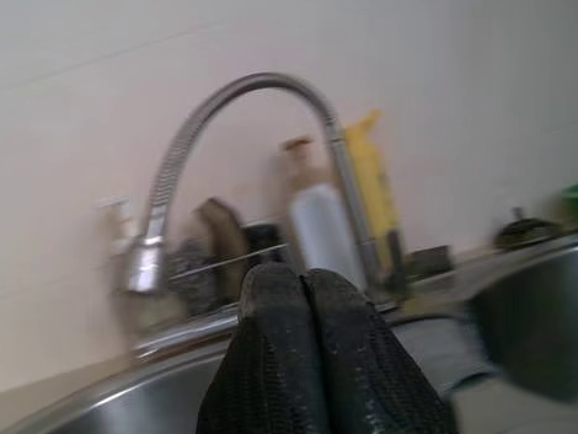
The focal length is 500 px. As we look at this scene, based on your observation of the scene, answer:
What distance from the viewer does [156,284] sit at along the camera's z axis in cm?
33.6

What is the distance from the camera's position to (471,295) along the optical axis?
47.9 centimetres

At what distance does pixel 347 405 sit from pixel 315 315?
0.056ft

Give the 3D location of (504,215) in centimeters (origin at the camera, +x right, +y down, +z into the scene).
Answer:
(26.3, -0.1, 62.2)

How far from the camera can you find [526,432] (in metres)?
0.249

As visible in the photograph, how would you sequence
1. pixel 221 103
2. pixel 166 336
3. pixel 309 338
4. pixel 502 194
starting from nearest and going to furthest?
pixel 309 338 < pixel 221 103 < pixel 166 336 < pixel 502 194

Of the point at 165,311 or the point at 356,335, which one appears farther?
the point at 165,311

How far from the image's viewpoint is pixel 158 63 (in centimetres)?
57.5

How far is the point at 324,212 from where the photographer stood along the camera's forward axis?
53.6 centimetres

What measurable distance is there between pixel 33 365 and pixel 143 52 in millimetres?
387

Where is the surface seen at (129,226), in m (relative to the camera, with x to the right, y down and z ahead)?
(-0.172, 0.011, 0.535)

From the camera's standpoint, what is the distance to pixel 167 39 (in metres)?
0.577

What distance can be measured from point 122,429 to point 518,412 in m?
0.348

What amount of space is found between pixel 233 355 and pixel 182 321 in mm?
486

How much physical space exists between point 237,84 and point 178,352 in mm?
277

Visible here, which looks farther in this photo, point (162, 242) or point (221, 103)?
point (221, 103)

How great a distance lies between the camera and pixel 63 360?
57.4 cm

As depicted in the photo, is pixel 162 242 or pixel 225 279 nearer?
pixel 162 242

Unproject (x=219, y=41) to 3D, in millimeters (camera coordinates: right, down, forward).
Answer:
(-81, -202, 581)

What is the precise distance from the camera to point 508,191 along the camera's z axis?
0.623 metres

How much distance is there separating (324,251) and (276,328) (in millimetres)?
473

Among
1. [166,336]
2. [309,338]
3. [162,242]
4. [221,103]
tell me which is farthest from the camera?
[166,336]

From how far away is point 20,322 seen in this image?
0.567 meters
